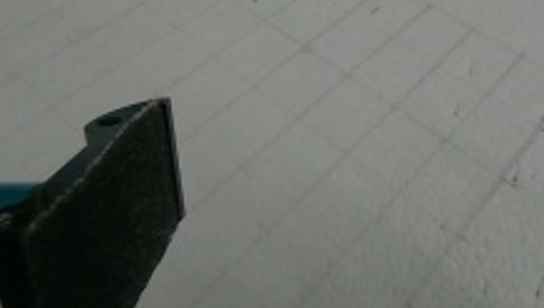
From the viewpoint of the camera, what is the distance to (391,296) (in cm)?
13.3

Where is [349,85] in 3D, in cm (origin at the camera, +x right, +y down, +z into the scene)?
(2.5, -2.2, 17.2)

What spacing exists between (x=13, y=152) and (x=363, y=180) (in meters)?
0.100

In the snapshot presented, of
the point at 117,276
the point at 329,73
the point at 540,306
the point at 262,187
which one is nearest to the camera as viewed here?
the point at 117,276

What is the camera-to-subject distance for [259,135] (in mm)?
164

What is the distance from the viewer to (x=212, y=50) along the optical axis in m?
0.184

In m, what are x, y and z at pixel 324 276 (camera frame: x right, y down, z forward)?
(0.014, 0.031, 0.138)

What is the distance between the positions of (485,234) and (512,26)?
8.6 centimetres

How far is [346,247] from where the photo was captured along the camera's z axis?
5.58 inches

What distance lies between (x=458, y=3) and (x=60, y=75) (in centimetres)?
13.9

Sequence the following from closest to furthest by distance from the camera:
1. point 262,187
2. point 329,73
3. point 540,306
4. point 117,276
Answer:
point 117,276 < point 540,306 < point 262,187 < point 329,73

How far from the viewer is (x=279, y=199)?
0.495 ft

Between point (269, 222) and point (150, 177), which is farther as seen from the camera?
point (269, 222)

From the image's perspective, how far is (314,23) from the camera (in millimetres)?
188

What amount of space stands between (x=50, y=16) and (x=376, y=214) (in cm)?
13.4

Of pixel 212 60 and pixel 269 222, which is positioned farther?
pixel 212 60

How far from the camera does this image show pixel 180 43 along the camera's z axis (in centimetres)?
18.7

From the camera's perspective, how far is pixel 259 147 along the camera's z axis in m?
0.161

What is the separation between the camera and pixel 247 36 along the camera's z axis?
18.7cm

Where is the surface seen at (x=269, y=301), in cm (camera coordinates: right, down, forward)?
(0.0, 3.5, 13.6)

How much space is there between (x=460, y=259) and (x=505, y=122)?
49 millimetres

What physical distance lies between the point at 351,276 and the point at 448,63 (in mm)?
82

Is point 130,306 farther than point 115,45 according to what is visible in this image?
No
